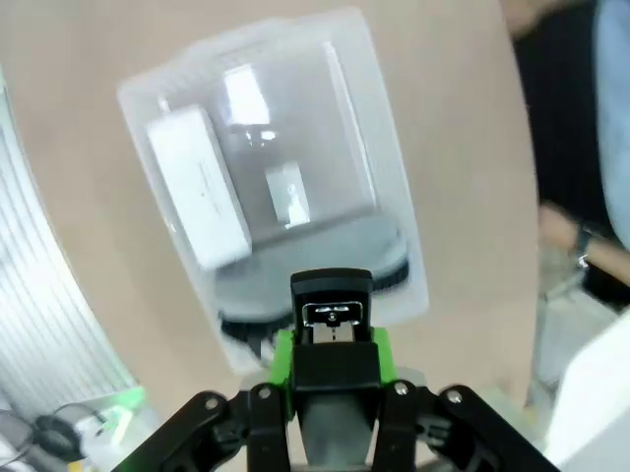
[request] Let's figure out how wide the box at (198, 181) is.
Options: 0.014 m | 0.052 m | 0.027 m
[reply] 0.052 m
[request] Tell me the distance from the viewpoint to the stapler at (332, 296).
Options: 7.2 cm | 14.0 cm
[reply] 14.0 cm
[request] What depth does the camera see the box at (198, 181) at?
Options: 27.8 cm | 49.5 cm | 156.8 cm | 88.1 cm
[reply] 27.8 cm
